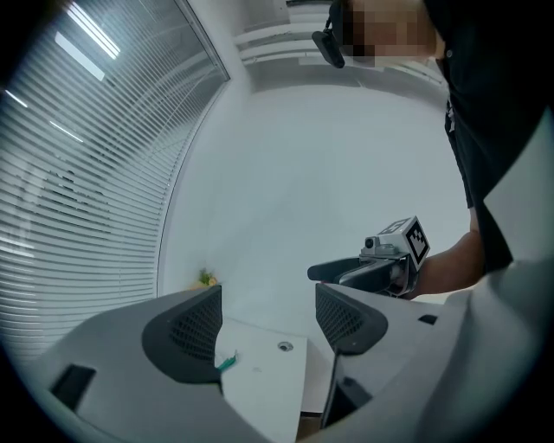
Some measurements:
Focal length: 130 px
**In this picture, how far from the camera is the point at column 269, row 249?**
around 25.4 in

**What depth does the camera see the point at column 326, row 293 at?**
around 3.1 in

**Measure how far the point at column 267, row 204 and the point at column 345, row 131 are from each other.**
around 27.5 in

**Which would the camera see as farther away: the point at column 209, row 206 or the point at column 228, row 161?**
the point at column 228, row 161

